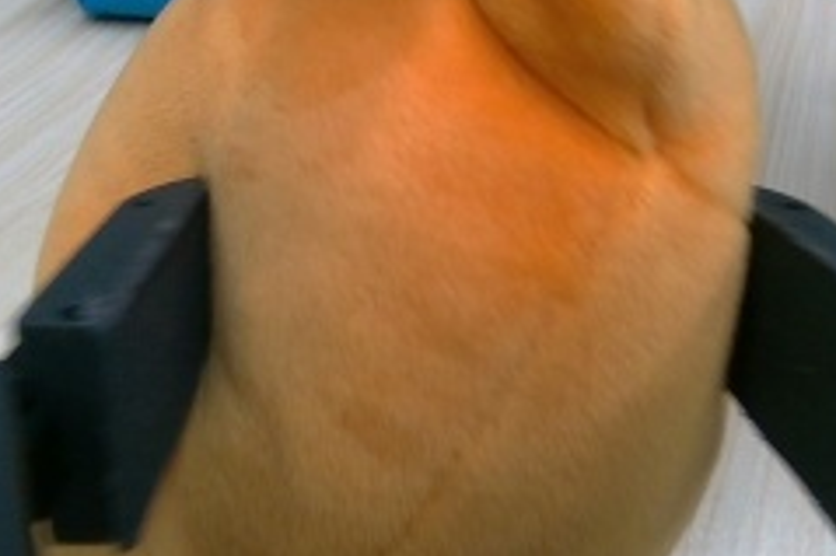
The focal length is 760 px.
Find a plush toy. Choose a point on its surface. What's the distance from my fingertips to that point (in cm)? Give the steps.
Where the fingertips would meet: pixel (452, 229), depth ≈ 11.4 cm
Plush toy: pixel (442, 82), depth ≈ 7.6 cm
Ahead = object depth - fingertip depth = 7.6 - 11.4 = -3.8 cm
Right of the fingertips ≈ -0.4 cm
Down from the fingertips ≈ -1.7 cm
Total distance = √(ahead² + right² + down²) = √((-3.8)² + (-0.4)² + (-1.7)²) = 4.2 cm
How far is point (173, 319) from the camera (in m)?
0.076
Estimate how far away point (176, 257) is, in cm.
7.7
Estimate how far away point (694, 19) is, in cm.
7.3
